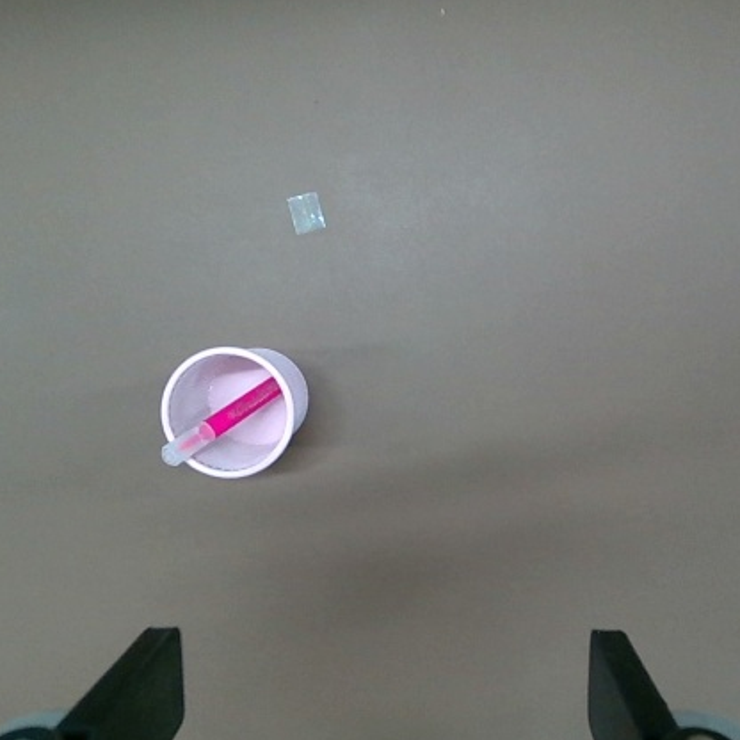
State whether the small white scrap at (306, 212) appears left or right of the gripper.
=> left
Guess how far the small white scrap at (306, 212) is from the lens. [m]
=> 0.546
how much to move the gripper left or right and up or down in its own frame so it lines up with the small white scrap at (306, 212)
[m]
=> left by 0.090 / up by 0.164
